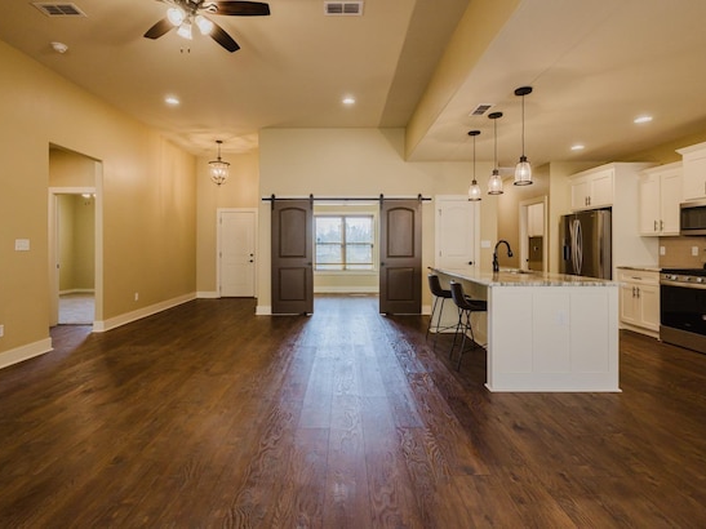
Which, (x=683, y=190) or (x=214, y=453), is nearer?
(x=214, y=453)

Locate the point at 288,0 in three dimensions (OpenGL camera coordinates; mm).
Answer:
(-550, 2266, -3309)

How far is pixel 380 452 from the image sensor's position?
7.38ft

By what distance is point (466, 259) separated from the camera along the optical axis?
684cm

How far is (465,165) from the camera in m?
6.77

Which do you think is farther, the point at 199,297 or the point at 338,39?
the point at 199,297

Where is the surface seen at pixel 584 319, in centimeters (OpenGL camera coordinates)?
(193, -46, -314)

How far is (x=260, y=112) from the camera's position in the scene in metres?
6.04

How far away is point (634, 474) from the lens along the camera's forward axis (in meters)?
1.98

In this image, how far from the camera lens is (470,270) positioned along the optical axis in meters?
4.86

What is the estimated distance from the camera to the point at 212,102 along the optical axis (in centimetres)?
564

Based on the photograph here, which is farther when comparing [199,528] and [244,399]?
[244,399]

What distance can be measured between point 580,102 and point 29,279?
623cm

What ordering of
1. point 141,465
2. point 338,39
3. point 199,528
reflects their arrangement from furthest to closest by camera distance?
1. point 338,39
2. point 141,465
3. point 199,528

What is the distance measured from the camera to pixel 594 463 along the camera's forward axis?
2080 millimetres

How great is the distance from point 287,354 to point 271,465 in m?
2.27

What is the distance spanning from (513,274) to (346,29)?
3.04 m

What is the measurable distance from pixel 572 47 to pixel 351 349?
3.56 meters

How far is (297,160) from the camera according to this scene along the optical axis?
6.89 metres

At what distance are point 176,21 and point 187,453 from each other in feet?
10.4

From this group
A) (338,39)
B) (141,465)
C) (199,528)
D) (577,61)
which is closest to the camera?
(199,528)

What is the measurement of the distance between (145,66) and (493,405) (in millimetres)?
5195

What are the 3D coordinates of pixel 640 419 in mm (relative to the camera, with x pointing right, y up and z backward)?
(2007, -1083, -2605)
